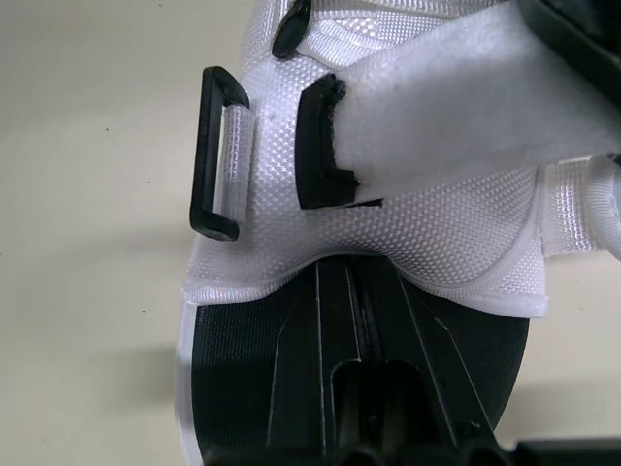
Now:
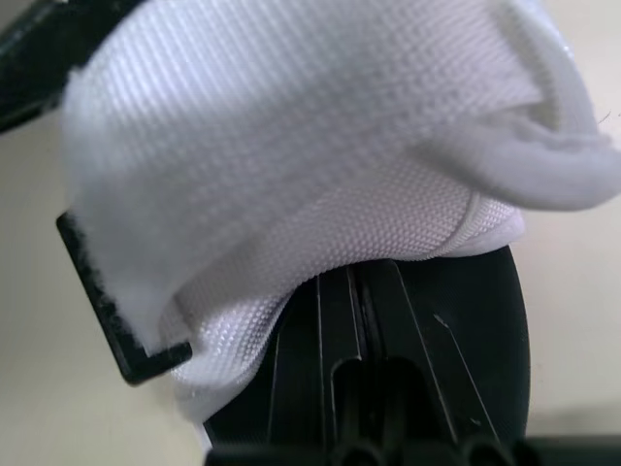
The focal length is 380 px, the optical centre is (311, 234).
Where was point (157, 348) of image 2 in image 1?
moved
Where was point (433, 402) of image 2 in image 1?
on the gripper
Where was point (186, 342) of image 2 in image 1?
on the gripper
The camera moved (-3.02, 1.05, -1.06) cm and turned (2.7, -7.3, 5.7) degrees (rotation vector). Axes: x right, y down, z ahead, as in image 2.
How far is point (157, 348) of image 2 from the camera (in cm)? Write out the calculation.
Same point in image 1: it moved, so can't triangulate
Estimated depth ~ 6.5 cm
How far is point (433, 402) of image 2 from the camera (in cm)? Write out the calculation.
Same point in image 1: it moves with the camera, so can't triangulate
Estimated depth ~ 5.3 cm
